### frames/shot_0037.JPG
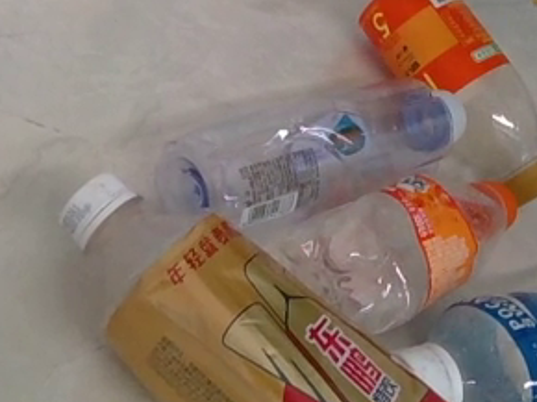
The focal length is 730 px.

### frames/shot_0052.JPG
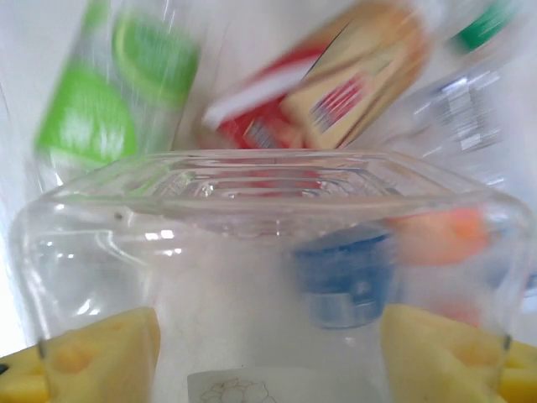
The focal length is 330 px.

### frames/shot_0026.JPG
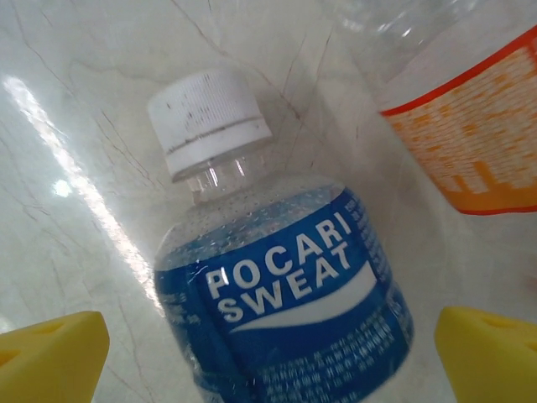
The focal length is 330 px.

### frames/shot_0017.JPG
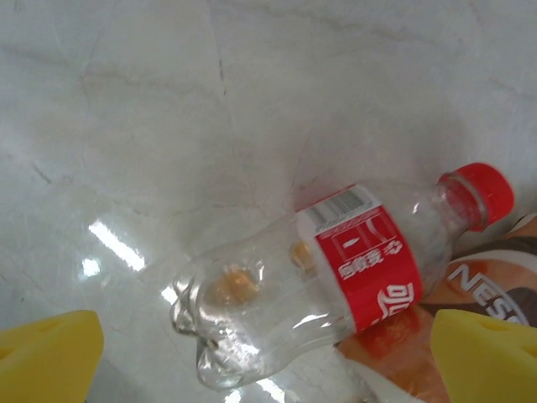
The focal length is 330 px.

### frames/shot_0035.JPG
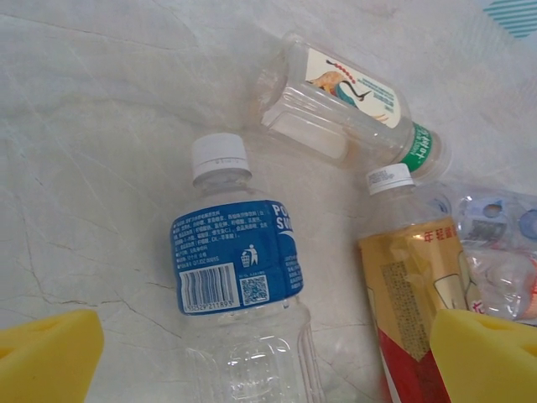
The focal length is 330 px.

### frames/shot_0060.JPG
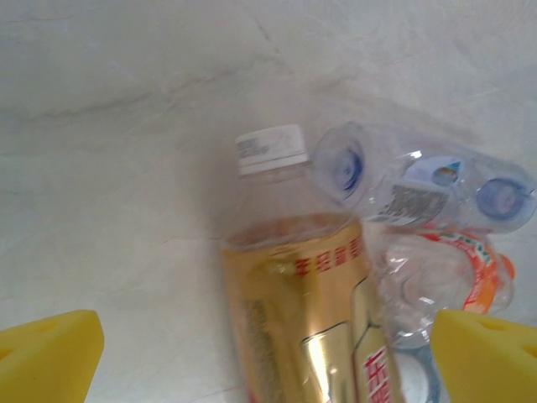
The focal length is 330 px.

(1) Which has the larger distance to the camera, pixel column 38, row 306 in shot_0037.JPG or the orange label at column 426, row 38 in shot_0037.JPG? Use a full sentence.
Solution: From the camera's viewpoint, the farther of pixel column 38, row 306 in shot_0037.JPG and the orange label at column 426, row 38 in shot_0037.JPG is the orange label at column 426, row 38 in shot_0037.JPG.
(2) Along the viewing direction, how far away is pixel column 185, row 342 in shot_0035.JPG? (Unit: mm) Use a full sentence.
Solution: The range from the camera to pixel column 185, row 342 in shot_0035.JPG is 183 millimeters.
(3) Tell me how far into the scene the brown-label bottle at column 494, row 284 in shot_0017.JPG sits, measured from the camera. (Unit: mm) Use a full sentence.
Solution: The camera depth at the brown-label bottle at column 494, row 284 in shot_0017.JPG is 151 millimeters.
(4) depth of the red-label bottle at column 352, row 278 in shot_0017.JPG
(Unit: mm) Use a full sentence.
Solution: The red-label bottle at column 352, row 278 in shot_0017.JPG appears at a camera distance of 127 millimeters.
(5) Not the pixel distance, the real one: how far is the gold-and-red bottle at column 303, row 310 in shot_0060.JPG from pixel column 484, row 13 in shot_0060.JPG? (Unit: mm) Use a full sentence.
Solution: The estimated distance from pixel column 484, row 13 in shot_0060.JPG to the gold-and-red bottle at column 303, row 310 in shot_0060.JPG is 319 millimeters.
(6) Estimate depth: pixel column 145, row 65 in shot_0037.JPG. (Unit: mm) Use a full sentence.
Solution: In camera coordinates, pixel column 145, row 65 in shot_0037.JPG has a depth of 390 millimeters.
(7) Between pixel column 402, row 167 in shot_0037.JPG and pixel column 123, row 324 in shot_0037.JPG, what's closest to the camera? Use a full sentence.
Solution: Checking pixel column 402, row 167 in shot_0037.JPG against pixel column 123, row 324 in shot_0037.JPG, the one with less depth is pixel column 123, row 324 in shot_0037.JPG.
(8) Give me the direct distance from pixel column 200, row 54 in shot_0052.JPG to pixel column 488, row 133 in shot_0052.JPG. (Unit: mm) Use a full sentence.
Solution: A string stretched from pixel column 200, row 54 in shot_0052.JPG to pixel column 488, row 133 in shot_0052.JPG would measure 265 millimeters.
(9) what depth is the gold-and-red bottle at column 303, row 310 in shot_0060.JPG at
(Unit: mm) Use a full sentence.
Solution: Relative to the camera, the gold-and-red bottle at column 303, row 310 in shot_0060.JPG sits at a depth of 120 millimeters.
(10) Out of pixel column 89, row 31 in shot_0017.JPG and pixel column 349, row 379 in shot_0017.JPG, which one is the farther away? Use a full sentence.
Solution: Of pixel column 89, row 31 in shot_0017.JPG and pixel column 349, row 379 in shot_0017.JPG, the one sitting further away is pixel column 349, row 379 in shot_0017.JPG.
